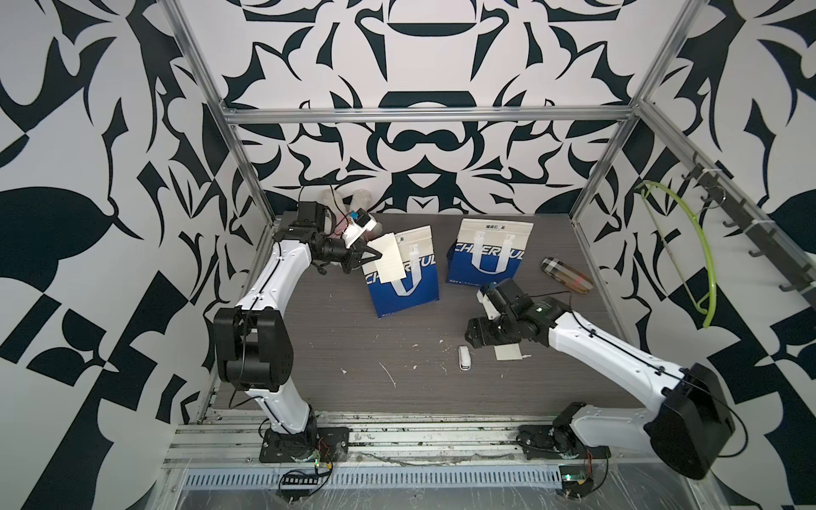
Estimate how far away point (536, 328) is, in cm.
58.0
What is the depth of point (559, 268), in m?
1.041
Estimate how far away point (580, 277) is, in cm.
102.1
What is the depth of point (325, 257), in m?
0.736
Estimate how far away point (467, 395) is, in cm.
82.9
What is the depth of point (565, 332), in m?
0.540
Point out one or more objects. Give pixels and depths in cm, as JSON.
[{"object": "small white stapler", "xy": [465, 362], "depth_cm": 84.7}]
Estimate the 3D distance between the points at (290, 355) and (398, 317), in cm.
46.4
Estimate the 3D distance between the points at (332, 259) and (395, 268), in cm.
16.9
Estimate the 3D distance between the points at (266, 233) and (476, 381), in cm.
91.9
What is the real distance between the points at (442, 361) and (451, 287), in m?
0.235
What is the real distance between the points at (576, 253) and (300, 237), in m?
0.946
